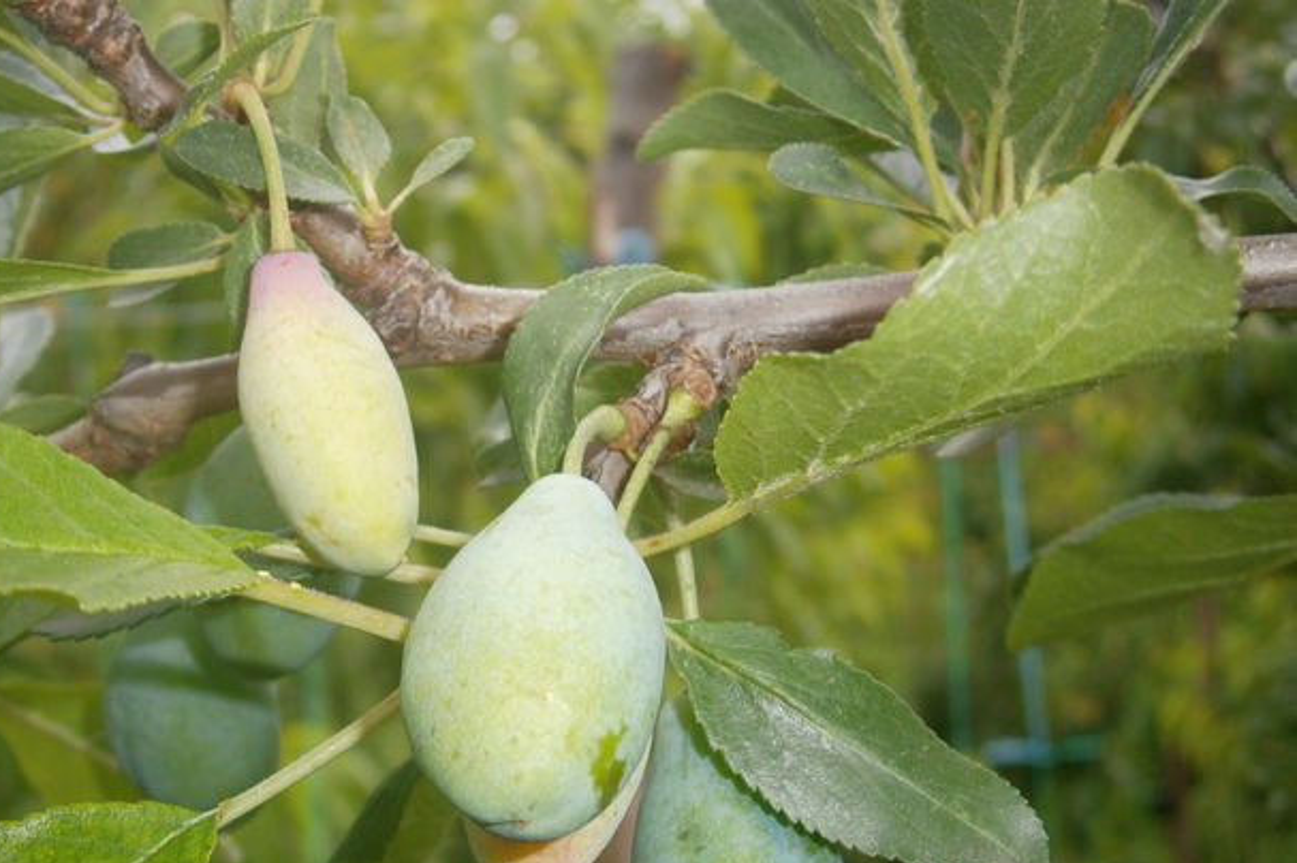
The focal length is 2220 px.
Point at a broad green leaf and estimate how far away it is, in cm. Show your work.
Pixel: (994, 334)
Opposite edges: (716, 458), (1216, 231)
Apparent size = √((1216 - 716)² + (458 - 231)²) = 549 px
True size ≈ 6.2 cm
Distance from the camera = focal length × true size / apparent size = 2220 × 6.2 / 549 = 25.1 cm
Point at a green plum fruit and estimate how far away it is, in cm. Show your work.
Pixel: (537, 663)
Opposite edges: (507, 834), (571, 479)
Apparent size = √((571 - 507)² + (834 - 479)²) = 361 px
True size ≈ 4.0 cm
Distance from the camera = focal length × true size / apparent size = 2220 × 4.0 / 361 = 24.6 cm
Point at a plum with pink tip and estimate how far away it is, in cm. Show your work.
Pixel: (327, 417)
Opposite edges: (272, 255), (379, 571)
Apparent size = √((379 - 272)² + (571 - 255)²) = 334 px
True size ≈ 4.0 cm
Distance from the camera = focal length × true size / apparent size = 2220 × 4.0 / 334 = 26.6 cm
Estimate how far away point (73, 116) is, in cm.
34.5
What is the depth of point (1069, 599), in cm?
38.8
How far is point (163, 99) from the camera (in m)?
0.31
